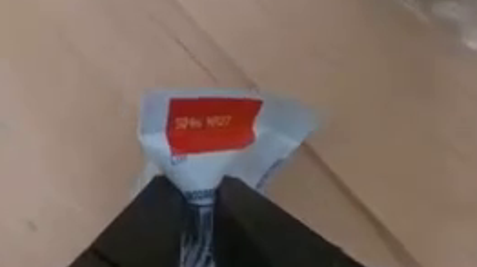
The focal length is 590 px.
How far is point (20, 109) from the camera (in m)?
0.141
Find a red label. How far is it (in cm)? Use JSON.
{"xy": [210, 122], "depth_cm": 11.1}
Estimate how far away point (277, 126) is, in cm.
11.7
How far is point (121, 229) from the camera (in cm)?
8.1
